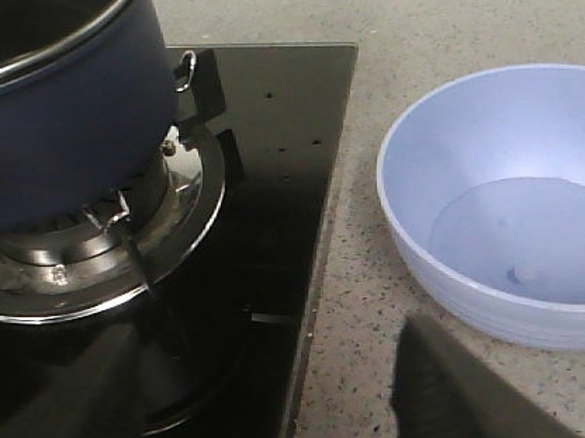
What's the 3D distance the surface at <83, 216> to the surface at <201, 86>? Roughly is fine. Tell me briefly.
Answer:
My estimate is 12 centimeters.
Could you check if the surface at <201, 86> is closer to the camera than 19 centimeters?
Answer:
No.
What is the depth value of the surface at <256, 218>? Roughly is fine. Tell me briefly.
Answer:
It's about 40 centimeters away.
Checking: how far is the surface at <374, 260> from my camera right now? Roughly is fine. Tell me briefly.
Answer:
Its depth is about 37 centimeters.
